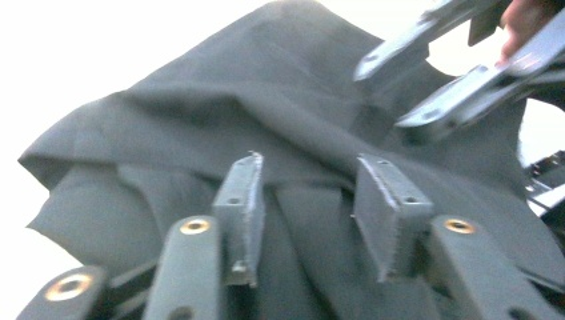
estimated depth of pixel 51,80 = 21 cm
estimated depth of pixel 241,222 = 7 cm
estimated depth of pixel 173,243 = 6 cm
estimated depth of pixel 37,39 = 22 cm
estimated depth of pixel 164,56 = 25 cm
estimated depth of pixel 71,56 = 22 cm
